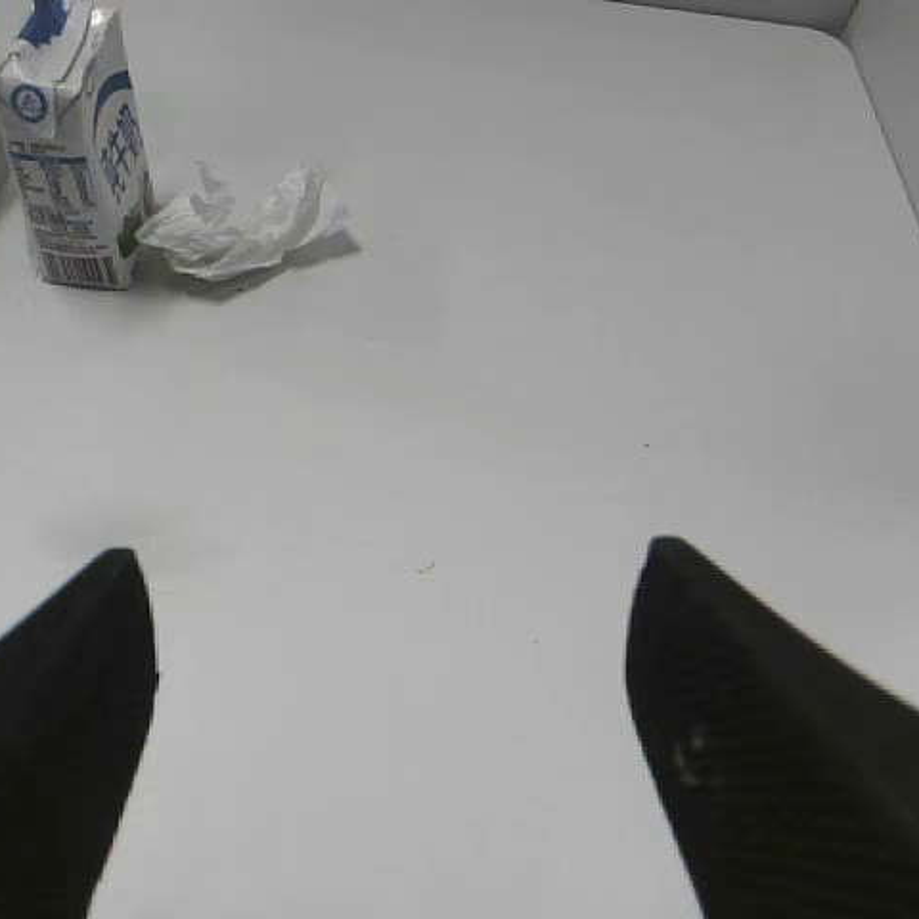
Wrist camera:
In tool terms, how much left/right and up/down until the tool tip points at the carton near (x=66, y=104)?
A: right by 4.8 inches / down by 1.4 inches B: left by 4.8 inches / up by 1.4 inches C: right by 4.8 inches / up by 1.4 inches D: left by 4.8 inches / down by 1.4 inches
B
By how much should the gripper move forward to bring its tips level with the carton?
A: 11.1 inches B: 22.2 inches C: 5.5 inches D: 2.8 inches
A
